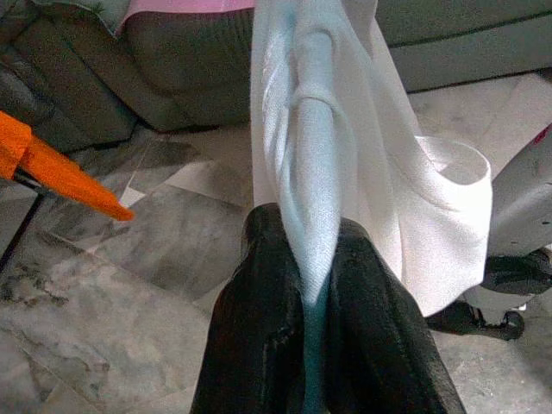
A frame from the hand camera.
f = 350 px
Prompt: Given 60 centimeters, is the surface at 176,101 nearer the camera than that?
Response: nope

Prompt: Estimate the true distance between the surface at 11,39 and the surface at 174,106.
Response: 42.9 centimeters

Prompt: Estimate how far from the lens the surface at 28,290 is.
Response: 101.2 centimeters

Prompt: At what distance from the camera does the surface at 11,39 appear?
Response: 89.9 centimeters

